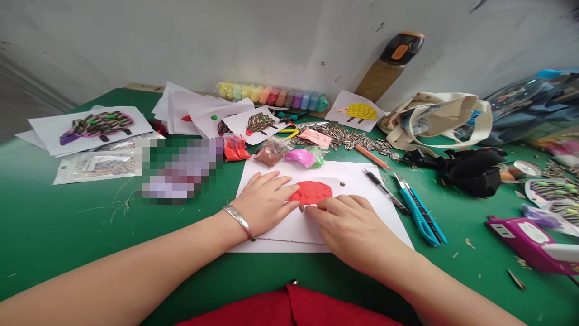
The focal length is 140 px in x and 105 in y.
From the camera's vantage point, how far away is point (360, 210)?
7.38 inches

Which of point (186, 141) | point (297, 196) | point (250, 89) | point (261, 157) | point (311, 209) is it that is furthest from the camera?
point (250, 89)

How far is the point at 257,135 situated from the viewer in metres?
0.339

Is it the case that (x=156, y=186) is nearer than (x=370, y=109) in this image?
Yes

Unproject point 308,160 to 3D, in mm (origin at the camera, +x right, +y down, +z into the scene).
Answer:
(43, -9, 286)

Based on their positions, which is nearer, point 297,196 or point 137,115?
point 297,196

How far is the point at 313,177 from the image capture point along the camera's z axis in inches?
11.40

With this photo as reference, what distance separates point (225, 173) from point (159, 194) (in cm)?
10.9

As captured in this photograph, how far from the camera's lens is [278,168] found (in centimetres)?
29.5

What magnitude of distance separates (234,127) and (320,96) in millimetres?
289

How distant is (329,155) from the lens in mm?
345

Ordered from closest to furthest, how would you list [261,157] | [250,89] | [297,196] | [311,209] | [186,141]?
[311,209], [297,196], [261,157], [186,141], [250,89]

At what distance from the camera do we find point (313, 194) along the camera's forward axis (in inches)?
10.44

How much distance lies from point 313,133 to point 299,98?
0.150 meters

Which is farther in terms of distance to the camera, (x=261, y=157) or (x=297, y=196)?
(x=261, y=157)

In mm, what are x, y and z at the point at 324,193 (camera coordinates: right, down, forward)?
(70, 78, 270)

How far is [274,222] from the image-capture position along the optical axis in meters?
0.194

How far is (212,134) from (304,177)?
9.52 inches

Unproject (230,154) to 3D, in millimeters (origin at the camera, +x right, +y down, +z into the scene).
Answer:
(-116, -24, 283)

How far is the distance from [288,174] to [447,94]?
17.40 inches

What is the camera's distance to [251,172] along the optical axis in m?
0.284

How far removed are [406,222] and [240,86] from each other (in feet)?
1.832

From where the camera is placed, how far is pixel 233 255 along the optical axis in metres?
0.198
